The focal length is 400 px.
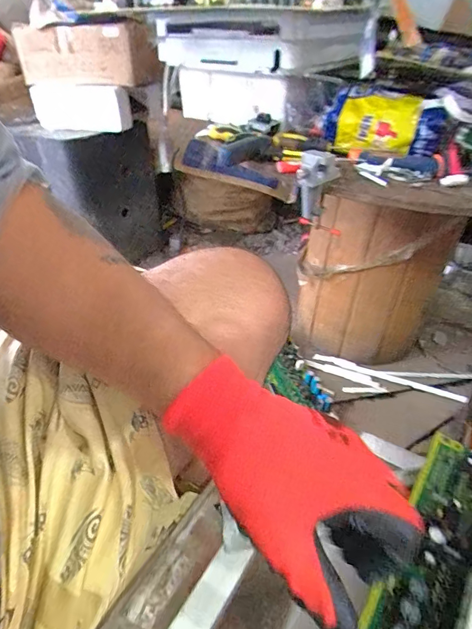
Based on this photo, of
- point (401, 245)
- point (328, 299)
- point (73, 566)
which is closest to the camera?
point (73, 566)

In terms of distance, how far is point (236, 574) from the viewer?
315mm

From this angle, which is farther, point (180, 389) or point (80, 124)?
point (80, 124)

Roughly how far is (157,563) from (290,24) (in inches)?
24.96

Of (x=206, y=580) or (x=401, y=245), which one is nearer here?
(x=206, y=580)

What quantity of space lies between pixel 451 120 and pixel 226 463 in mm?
553

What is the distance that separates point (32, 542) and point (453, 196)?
1.766 ft

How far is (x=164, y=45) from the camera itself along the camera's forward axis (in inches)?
27.79

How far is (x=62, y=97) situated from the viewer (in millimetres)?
1033

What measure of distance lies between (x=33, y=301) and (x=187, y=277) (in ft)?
0.379

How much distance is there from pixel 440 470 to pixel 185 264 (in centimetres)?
28.0

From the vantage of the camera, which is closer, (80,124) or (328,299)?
(328,299)

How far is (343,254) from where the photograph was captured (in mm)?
792

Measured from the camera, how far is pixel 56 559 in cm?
26.6

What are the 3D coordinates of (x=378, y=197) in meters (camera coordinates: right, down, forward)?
(0.172, -0.142, 0.482)

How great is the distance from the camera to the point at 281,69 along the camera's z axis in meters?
0.605

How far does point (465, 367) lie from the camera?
3.185ft

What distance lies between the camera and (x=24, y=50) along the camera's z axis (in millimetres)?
1010

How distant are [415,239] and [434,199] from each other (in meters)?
0.274

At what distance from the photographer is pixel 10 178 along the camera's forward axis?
0.858ft

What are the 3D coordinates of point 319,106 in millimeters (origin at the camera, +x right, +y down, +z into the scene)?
(132, -329, 632)

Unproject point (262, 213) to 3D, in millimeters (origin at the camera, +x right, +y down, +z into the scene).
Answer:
(98, -377, 1502)

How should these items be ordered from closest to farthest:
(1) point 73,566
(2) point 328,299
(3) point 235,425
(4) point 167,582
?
(3) point 235,425
(1) point 73,566
(4) point 167,582
(2) point 328,299
